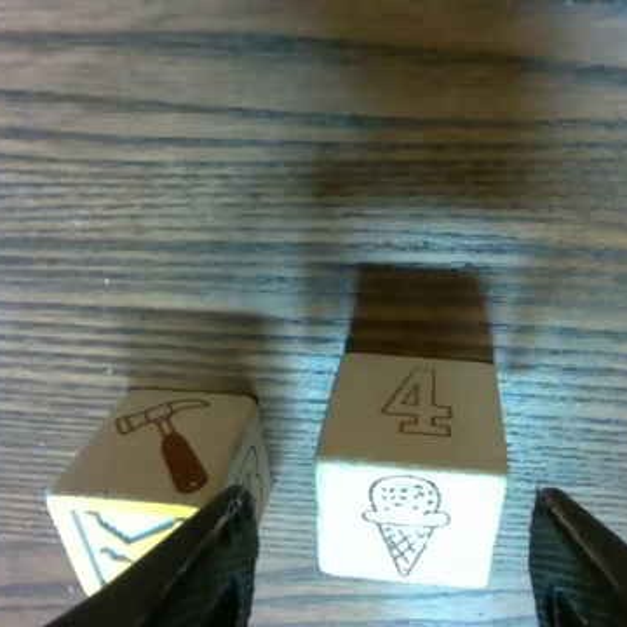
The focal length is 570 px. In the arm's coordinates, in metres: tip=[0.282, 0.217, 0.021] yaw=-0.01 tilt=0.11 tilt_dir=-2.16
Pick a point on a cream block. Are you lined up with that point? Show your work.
Cream block: pixel (161, 469)
Where the gripper would land: (389, 518)
Error right in the image: about -0.041 m
Error up in the image: about 0.002 m
Image right, in the arm's axes = (cos(yaw), sin(yaw)) = (cos(-0.01), sin(-0.01)) = (1.000, -0.010)
Image up, in the arm's axes = (-sin(yaw), cos(yaw)) = (0.010, 1.000)
Move = error right * image right + error up * image up = -0.041 * (1.000, -0.010) + 0.002 * (0.010, 1.000) = (-0.041, 0.002) m
New position = tip + move = (0.282, 0.217) + (-0.041, 0.002) = (0.241, 0.219) m
Length of the move = sqrt((-0.041)^2 + 0.002^2) = 0.041 m
Lined up (within 0.02 m)? 0.041 >= 0.02, so no
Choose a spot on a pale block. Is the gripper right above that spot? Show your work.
Pale block: pixel (410, 448)
Where the gripper would land: (389, 518)
Error right in the image: about 0.004 m
Error up in the image: about 0.013 m
Image right, in the arm's axes = (cos(yaw), sin(yaw)) = (cos(-0.01), sin(-0.01)) = (1.000, -0.010)
Image up, in the arm's axes = (-sin(yaw), cos(yaw)) = (0.010, 1.000)
Move = error right * image right + error up * image up = 0.004 * (1.000, -0.010) + 0.013 * (0.010, 1.000) = (0.004, 0.013) m
New position = tip + move = (0.282, 0.217) + (0.004, 0.013) = (0.286, 0.230) m
Length of the move = sqrt(0.004^2 + 0.013^2) = 0.014 m
Lined up (within 0.02 m)? 0.014 < 0.02, so yes
